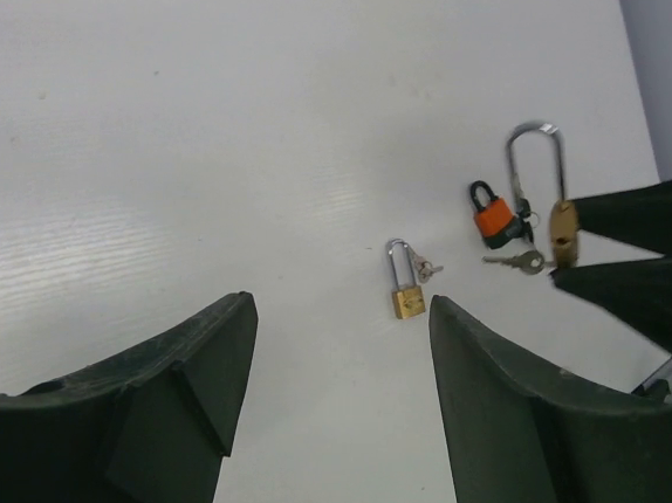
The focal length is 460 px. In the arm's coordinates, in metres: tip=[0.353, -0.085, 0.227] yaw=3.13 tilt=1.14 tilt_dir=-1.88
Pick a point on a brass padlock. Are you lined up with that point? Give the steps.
Brass padlock: pixel (409, 300)
Where the gripper would land if lowered vertically: (186, 312)
Offset right in the picture: about 0.197 m
Offset up in the picture: about 0.016 m
Picture right, in the arm's axes = (cos(yaw), sin(yaw)) = (cos(3.13), sin(3.13)) = (-1.000, 0.012)
Picture up, in the arm's axes = (-sin(yaw), cos(yaw)) = (-0.012, -1.000)
Move = offset right * picture right + offset up * picture up = 0.197 * (-1.000, 0.012) + 0.016 * (-0.012, -1.000) = (-0.197, -0.014) m
Target = tip + move = (0.353, -0.085) + (-0.197, -0.014) = (0.156, -0.099) m
Distance to move = sqrt((-0.197)^2 + (-0.014)^2) = 0.197 m
Lined up (within 0.02 m)? 0.197 >= 0.02, so no
